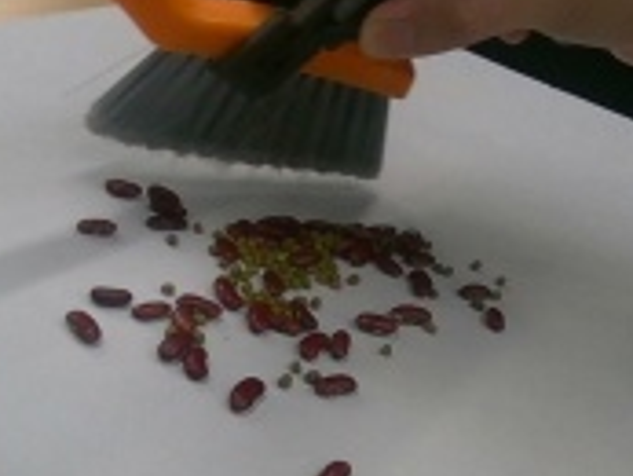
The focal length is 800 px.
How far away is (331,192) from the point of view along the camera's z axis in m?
0.400

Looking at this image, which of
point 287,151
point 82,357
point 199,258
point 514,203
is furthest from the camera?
point 514,203

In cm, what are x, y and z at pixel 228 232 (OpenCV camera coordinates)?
(-3.8, -0.2, 34.3)

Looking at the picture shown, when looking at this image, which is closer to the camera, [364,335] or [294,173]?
[364,335]

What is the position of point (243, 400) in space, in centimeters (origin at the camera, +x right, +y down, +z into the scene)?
(-2.4, 5.3, 25.5)

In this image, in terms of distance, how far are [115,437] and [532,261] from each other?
0.232 m

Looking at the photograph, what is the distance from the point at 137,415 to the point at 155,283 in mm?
72

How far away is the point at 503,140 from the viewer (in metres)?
0.512

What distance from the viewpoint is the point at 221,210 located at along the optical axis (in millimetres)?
359

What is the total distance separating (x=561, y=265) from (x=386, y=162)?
0.360ft

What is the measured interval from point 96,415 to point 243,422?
0.046 metres

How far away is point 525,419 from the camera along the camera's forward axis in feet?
0.936

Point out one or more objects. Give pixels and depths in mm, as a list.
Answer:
- orange-handled brush (250,67): 314 mm

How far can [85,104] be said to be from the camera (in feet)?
1.372

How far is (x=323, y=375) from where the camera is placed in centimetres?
27.9

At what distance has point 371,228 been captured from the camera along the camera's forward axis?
0.373 m

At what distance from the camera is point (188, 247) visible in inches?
12.90

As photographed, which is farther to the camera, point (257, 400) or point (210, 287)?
point (210, 287)
